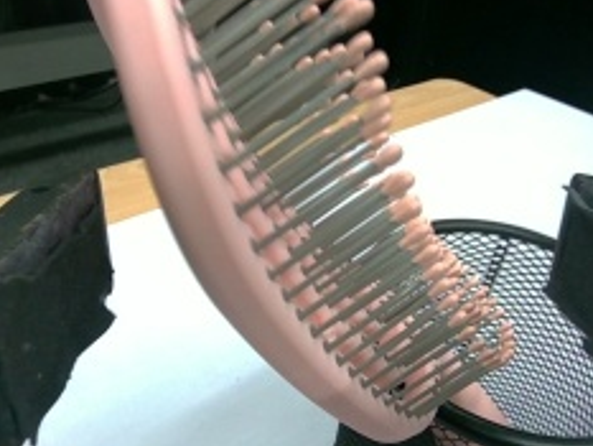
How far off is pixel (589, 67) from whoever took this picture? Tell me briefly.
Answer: From where the picture was taken, pixel (589, 67) is about 1153 mm away.
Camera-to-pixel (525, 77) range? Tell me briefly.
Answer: The estimated depth of pixel (525, 77) from the camera is 1276 mm.
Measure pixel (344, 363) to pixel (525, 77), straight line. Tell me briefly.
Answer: Going straight from pixel (344, 363) to pixel (525, 77) covers 1350 mm.
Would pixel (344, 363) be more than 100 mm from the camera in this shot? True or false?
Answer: False.
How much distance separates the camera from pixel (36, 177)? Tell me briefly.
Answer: From the lens, pixel (36, 177) is about 1583 mm away.
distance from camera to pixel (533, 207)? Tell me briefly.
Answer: Pixel (533, 207) is at a depth of 387 mm.
